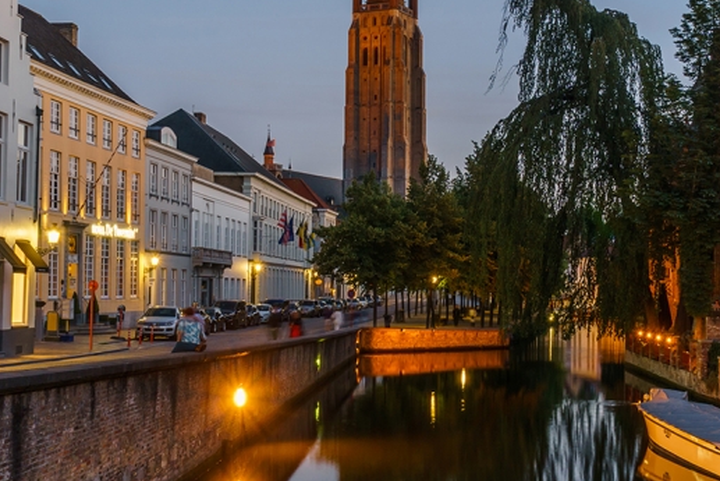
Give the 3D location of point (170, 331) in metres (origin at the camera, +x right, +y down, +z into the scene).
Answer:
(-6.69, 3.26, 37.19)

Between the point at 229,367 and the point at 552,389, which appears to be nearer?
the point at 229,367

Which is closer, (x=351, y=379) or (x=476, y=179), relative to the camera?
(x=476, y=179)

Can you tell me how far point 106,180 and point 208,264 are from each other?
1434cm

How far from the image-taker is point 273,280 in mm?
80032

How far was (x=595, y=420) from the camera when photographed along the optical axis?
97.3ft

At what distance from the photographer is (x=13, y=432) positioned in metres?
11.8

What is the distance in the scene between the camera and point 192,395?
2014cm

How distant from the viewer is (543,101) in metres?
28.9

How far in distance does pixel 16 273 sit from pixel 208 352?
10.8 meters

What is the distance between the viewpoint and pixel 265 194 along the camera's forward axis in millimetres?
75555

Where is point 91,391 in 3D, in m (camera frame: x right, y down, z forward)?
(-3.66, 2.08, 14.37)

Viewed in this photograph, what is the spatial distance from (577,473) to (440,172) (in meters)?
35.0

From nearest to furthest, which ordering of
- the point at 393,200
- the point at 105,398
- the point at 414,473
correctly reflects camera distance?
1. the point at 105,398
2. the point at 414,473
3. the point at 393,200

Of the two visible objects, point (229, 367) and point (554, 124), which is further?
point (554, 124)

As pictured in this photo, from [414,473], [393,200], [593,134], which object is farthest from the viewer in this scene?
[393,200]

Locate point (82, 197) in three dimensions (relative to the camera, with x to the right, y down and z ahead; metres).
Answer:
(-11.19, -1.72, 43.12)

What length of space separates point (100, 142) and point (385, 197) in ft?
46.6

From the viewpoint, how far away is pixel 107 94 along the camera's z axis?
43839 mm

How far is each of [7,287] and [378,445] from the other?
11.4 metres

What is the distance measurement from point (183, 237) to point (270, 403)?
1165 inches

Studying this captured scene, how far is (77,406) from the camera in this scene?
13870mm

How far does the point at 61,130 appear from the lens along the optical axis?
41082 millimetres
